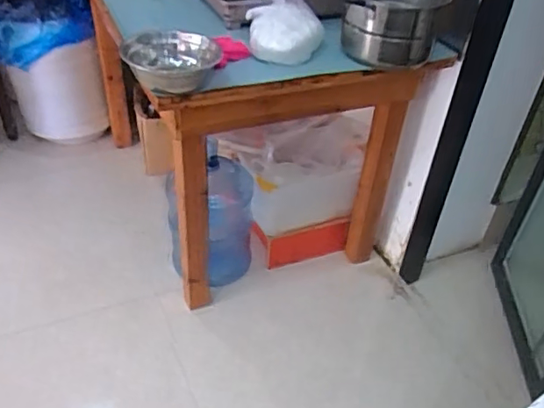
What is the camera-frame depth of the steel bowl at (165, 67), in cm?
117.7
